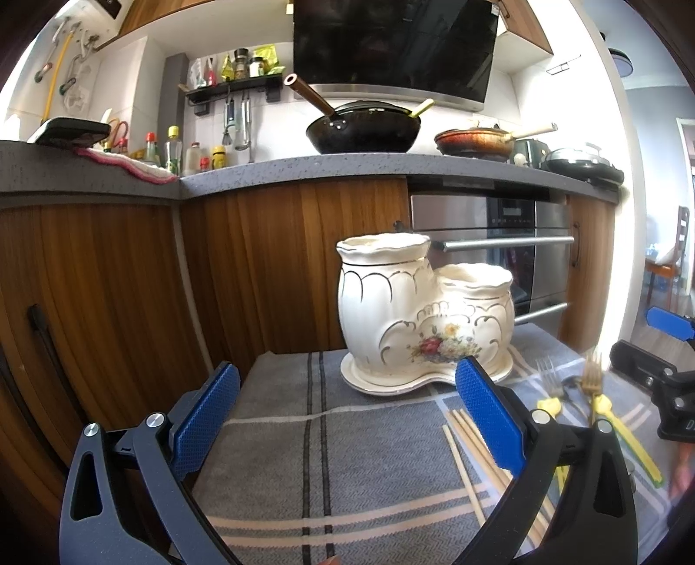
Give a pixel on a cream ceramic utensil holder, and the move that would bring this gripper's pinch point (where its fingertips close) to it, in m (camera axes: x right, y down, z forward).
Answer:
(417, 313), offset (0.057, -0.013, 0.082)

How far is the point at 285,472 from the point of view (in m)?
0.17

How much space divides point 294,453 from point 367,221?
0.43 metres

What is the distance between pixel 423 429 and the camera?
0.20 m

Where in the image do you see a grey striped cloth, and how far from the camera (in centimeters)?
[326,456], 18.3 centimeters

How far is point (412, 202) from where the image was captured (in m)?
0.52

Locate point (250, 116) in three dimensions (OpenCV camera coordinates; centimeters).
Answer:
(-38.6, -67.4, 85.2)

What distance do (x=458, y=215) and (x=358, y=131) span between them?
34.4 cm

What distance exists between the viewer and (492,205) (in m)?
0.56

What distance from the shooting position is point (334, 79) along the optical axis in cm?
82.9

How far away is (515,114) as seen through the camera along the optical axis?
105.8cm

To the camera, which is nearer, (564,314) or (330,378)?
(330,378)

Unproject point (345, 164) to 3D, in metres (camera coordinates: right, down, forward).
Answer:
(-0.005, -0.225, 0.453)

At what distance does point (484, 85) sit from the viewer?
0.88 m

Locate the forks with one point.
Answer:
(591, 374)

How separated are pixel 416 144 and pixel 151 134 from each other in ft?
3.40

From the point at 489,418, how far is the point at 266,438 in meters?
0.20

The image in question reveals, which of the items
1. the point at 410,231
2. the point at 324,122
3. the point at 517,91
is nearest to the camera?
the point at 410,231

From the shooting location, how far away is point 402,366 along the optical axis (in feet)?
0.76

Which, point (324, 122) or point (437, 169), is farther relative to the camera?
point (324, 122)
